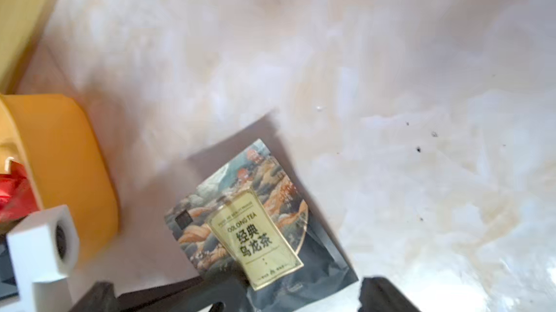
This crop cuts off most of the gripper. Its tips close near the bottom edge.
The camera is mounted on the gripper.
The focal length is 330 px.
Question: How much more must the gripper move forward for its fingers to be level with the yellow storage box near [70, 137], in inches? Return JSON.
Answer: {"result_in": 6.6}

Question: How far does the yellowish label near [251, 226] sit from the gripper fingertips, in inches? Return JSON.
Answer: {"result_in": 4.1}

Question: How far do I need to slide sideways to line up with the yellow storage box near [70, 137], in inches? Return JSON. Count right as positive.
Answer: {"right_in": -5.3}

